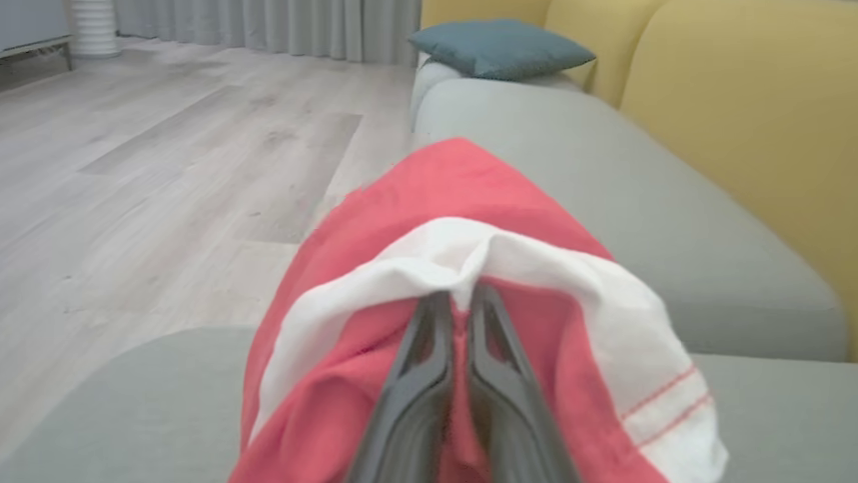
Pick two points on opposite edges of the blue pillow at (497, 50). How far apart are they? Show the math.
Actual size ≈ 56.2 cm
Endpoints: (420, 50), (586, 50)
Size in the image = 586 − 420 = 166 px
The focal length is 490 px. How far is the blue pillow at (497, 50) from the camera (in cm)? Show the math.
Depth = focal length × actual size / size in the image = 490 × 56.2 / 166 = 165.9 cm
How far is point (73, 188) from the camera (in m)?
1.302
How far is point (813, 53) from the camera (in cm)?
76.5
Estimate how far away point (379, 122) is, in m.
2.174
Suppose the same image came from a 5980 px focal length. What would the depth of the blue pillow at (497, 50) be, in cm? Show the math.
Depth = focal length × actual size / size in the image = 5980 × 56.2 / 166 = 2024.6 cm
